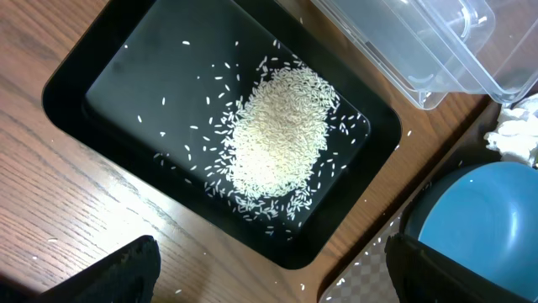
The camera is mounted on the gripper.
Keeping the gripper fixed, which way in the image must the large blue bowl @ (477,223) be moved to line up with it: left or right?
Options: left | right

left

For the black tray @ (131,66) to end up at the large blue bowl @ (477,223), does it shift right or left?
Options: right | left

right

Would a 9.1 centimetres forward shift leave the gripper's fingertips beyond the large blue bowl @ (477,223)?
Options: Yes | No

No

